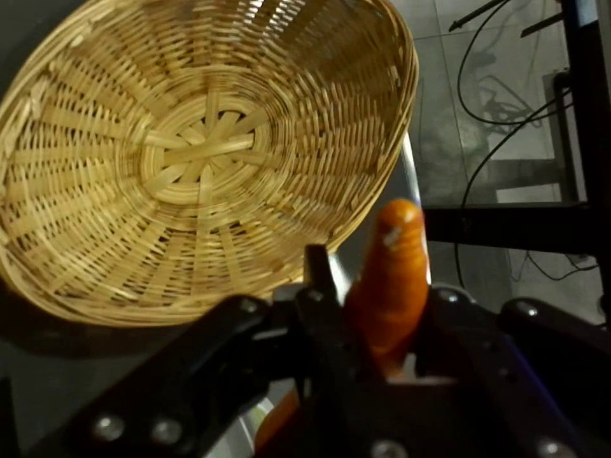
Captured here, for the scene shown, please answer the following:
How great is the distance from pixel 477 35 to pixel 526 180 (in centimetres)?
47.4

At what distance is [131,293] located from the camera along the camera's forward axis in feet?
0.781

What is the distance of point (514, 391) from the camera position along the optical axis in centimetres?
8.7

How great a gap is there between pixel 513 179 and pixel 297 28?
1385mm

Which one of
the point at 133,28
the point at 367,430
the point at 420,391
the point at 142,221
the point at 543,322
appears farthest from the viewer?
the point at 142,221

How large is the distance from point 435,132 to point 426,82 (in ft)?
0.487

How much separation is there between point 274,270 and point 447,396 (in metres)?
0.175

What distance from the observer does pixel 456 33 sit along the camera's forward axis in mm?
1422

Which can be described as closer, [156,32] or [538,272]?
[156,32]

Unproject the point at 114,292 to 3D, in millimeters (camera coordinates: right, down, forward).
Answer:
(-98, 33, 234)

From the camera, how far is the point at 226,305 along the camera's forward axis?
121 millimetres

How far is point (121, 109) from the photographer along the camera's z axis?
0.268 meters

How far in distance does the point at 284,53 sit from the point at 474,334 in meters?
0.236

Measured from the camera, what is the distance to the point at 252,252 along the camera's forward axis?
0.279m

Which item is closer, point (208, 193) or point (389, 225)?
point (389, 225)

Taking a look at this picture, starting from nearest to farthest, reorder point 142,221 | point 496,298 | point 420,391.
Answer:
1. point 420,391
2. point 142,221
3. point 496,298

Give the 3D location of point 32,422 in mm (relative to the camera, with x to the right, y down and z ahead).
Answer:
(-161, 115, 266)

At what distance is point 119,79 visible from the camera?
10.25 inches

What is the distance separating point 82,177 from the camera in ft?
0.843

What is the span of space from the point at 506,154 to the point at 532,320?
150.4 cm

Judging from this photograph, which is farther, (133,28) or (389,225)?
(133,28)

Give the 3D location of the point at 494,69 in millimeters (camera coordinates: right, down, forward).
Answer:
(576, -490, 1471)

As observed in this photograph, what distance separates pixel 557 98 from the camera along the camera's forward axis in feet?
5.042
